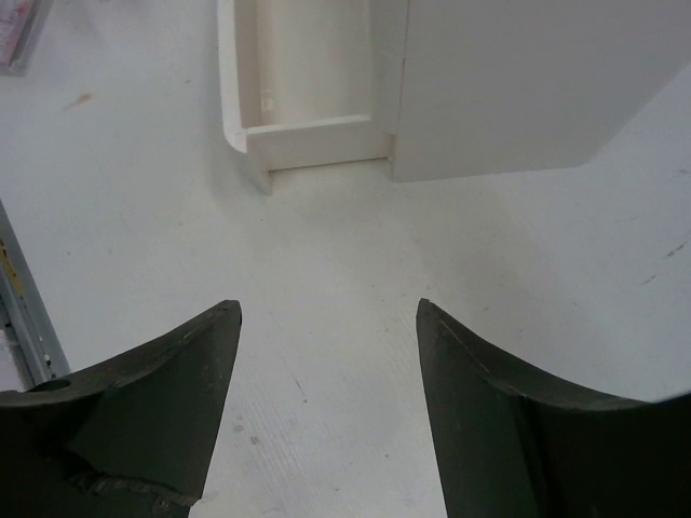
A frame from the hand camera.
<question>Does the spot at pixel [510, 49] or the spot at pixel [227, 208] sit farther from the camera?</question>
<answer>The spot at pixel [227, 208]</answer>
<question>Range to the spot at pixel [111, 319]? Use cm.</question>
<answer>About 35.0 cm</answer>
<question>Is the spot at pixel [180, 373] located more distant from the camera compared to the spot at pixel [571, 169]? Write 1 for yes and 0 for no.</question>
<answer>0</answer>
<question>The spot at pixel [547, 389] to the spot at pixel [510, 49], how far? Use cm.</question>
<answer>About 19.8 cm</answer>
